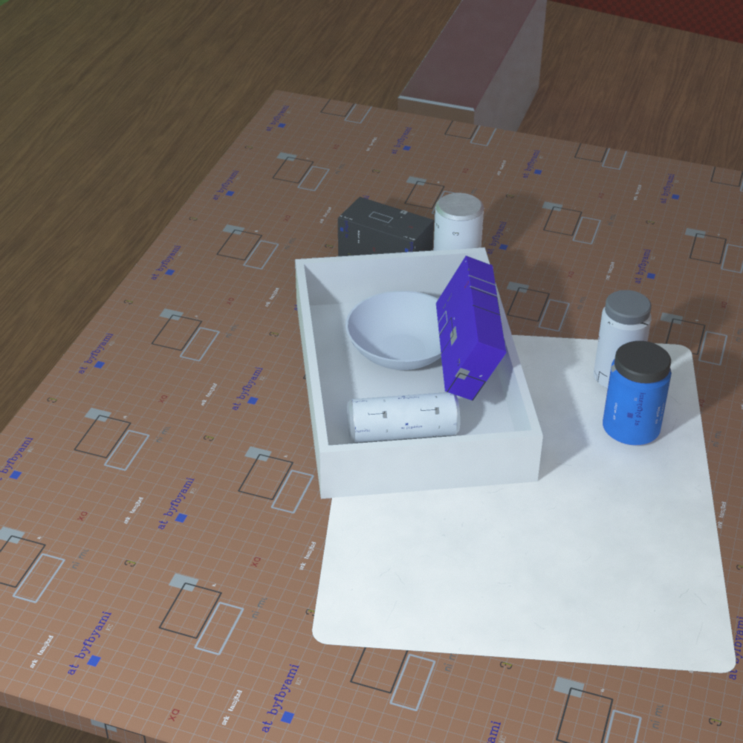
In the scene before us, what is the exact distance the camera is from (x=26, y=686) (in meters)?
1.42

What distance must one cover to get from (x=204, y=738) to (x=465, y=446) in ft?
1.48

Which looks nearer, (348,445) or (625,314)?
(348,445)

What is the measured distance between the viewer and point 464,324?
168.8 centimetres

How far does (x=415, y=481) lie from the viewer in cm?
162.3

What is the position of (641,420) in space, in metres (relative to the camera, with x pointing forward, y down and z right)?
(1.661, 0.059, 0.326)

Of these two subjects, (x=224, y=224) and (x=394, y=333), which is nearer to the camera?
(x=394, y=333)

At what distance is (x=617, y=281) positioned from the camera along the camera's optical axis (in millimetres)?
1956

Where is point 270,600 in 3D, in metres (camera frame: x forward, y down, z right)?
(1.505, 0.251, -0.111)

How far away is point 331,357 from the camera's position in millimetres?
1817

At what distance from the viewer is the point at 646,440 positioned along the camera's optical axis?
1687 mm

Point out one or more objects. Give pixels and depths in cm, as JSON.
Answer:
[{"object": "bowl", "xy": [396, 329], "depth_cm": 185.5}, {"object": "can", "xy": [403, 417], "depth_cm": 166.2}]

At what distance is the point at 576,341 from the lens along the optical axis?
1.85 meters

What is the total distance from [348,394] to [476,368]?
0.19m

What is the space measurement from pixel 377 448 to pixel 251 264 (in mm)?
501

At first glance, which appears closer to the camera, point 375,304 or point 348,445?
point 348,445

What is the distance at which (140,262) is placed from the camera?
6.503 ft

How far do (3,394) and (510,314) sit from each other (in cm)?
126.2
